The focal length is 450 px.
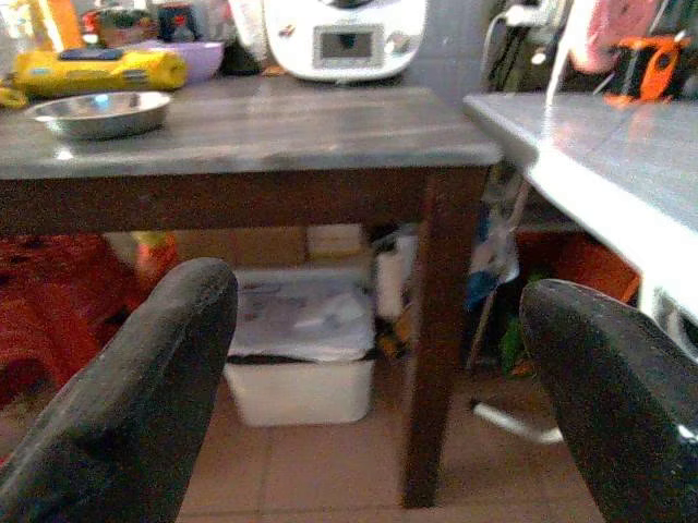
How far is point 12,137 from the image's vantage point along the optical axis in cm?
51.7

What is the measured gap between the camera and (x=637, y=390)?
0.064 meters

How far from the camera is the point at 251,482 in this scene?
0.878 meters

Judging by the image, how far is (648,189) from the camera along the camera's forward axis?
1.125ft

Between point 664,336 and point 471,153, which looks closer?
point 664,336

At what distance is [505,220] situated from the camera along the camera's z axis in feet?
2.877

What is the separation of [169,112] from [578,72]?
63.7 centimetres

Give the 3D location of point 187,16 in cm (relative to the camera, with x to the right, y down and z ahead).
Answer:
(-34.4, -50.8, 90.7)

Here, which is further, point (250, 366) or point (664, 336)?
point (250, 366)

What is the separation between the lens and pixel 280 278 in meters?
1.019

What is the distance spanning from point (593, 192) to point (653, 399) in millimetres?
345

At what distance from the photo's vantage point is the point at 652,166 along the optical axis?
0.391m

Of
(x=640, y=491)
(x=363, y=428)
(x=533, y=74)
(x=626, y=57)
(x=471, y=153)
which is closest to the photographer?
(x=640, y=491)

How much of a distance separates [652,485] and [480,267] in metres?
0.777

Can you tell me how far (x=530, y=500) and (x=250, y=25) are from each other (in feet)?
3.606

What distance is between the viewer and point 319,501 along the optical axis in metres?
0.841

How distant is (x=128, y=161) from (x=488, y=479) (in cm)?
84.2

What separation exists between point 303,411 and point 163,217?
0.628m

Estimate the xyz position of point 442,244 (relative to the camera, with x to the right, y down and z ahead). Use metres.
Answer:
(0.103, -0.018, 0.505)

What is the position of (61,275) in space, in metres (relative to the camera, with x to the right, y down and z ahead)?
(-0.479, 0.024, 0.720)

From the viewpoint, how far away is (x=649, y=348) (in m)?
0.069

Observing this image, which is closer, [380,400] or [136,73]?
[136,73]

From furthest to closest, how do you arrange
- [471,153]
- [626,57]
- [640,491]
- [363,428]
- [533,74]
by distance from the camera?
[363,428] → [533,74] → [626,57] → [471,153] → [640,491]
